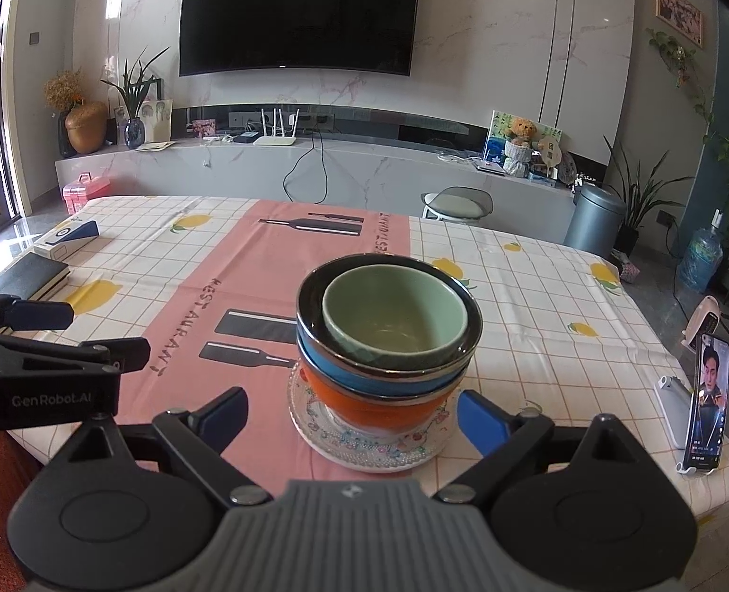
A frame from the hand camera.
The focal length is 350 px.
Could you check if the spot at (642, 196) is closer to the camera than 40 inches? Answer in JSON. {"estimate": false}
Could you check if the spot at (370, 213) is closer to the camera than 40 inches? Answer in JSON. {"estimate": true}
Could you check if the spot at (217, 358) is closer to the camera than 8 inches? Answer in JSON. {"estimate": false}
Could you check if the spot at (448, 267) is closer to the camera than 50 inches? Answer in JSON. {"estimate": true}
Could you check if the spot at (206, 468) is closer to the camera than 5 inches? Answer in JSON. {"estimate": true}
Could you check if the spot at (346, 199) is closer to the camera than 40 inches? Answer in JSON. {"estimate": false}
